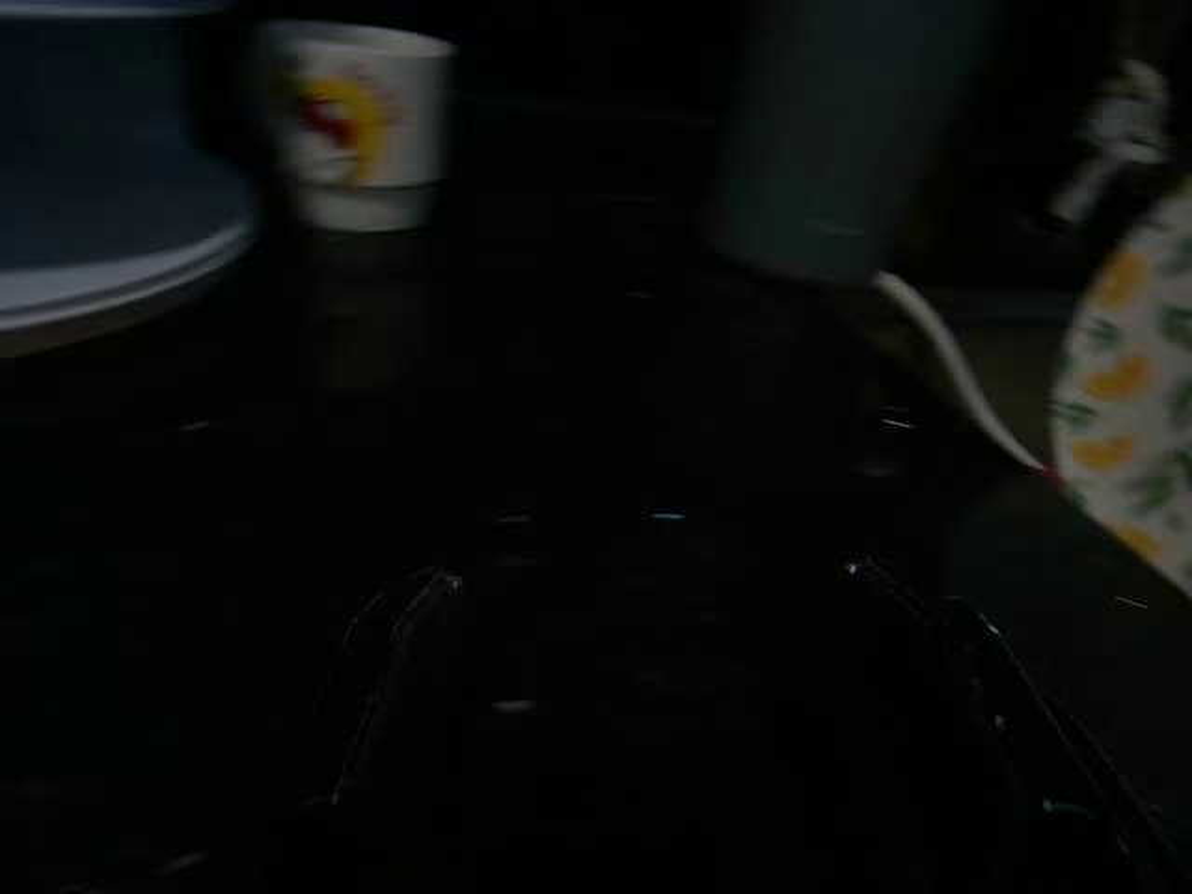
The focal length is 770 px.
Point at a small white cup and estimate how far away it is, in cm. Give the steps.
Location: (354, 94)
Opposite edges: (269, 120), (444, 136)
Size in the image = sqrt((444 - 269)^2 + (136 - 120)^2) = 176 px
Real size ≈ 7.6 cm
Depth = focal length * real size / size in the image = 770 * 7.6 / 176 = 33.2 cm
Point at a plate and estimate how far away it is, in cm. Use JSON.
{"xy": [1124, 377], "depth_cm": 27.1}
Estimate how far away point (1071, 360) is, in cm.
28.4
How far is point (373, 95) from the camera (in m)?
0.33
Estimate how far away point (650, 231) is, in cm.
43.9
